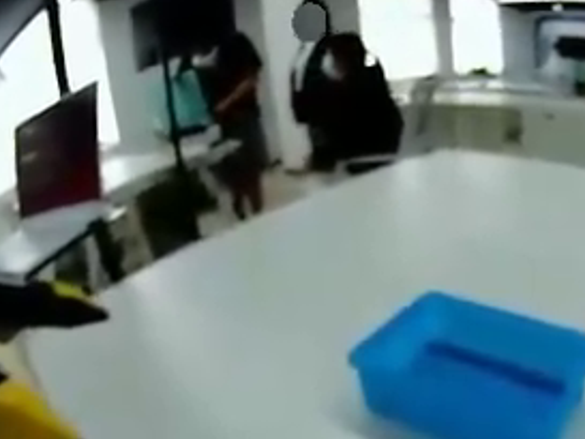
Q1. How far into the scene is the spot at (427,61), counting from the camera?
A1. 5208 mm from the camera.

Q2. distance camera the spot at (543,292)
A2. Somewhere near 465 mm.

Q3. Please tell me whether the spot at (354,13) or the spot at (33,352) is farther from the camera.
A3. The farther one is the spot at (354,13).

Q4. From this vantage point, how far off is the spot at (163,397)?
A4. 433 mm or so.

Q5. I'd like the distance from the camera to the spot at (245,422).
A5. About 368 mm from the camera.

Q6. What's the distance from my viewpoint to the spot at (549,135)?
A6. The camera is 2329 mm from the spot at (549,135).

